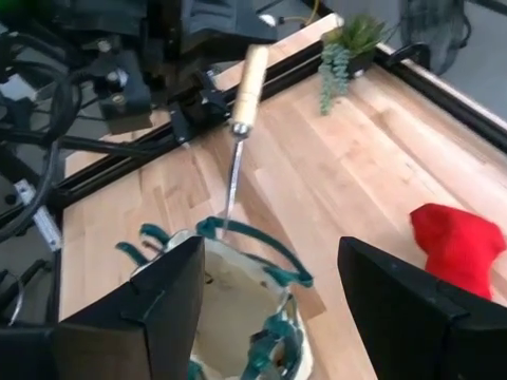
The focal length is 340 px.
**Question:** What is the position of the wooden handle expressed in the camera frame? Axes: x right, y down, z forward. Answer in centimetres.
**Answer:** (0.1, -6.5, 24.9)

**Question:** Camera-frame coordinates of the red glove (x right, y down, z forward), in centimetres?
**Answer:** (23.2, 5.2, 36.6)

